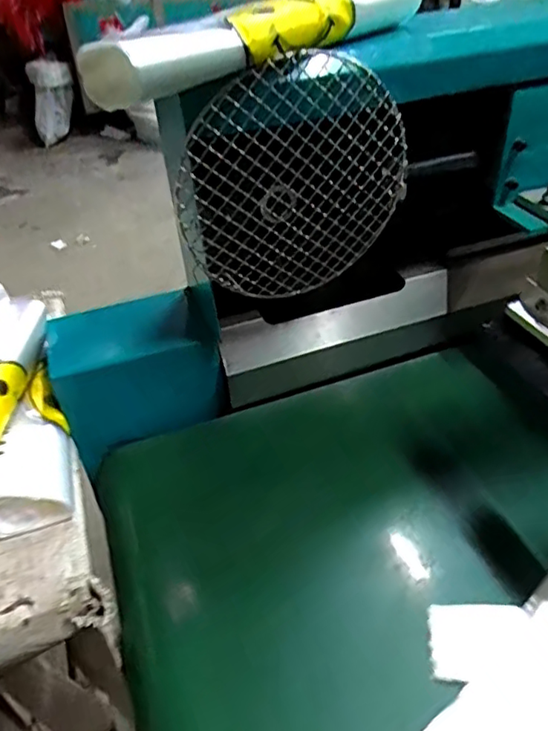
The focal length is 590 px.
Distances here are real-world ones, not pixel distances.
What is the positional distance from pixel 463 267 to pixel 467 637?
0.394 meters

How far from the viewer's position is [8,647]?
0.474 metres

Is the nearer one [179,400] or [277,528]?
[277,528]

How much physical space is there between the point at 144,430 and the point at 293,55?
15.78 inches

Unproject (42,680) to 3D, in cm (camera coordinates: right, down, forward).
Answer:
(-29.1, 39.7, 73.9)

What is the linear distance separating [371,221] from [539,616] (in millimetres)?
358

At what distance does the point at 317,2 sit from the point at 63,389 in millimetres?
413

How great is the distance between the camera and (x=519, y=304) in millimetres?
465

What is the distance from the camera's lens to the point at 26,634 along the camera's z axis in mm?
475

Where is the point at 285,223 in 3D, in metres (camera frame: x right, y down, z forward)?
(0.010, -0.125, 0.520)

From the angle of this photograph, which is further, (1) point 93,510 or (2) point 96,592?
(1) point 93,510

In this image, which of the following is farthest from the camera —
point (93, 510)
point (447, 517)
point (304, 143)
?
point (93, 510)

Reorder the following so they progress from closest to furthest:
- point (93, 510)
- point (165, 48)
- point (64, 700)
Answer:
1. point (165, 48)
2. point (93, 510)
3. point (64, 700)

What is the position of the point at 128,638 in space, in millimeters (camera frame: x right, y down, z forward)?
(-127, 237, 510)

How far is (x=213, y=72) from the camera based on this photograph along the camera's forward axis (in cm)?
39.7

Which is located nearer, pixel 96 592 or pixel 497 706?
pixel 497 706

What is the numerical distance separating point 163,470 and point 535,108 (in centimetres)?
49.3

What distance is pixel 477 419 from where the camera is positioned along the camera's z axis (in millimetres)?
575

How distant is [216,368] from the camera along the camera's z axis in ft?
2.066

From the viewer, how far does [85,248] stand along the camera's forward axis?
9.015 ft

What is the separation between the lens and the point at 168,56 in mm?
351

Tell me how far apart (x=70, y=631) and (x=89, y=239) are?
2443 millimetres

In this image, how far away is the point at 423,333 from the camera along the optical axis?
682mm
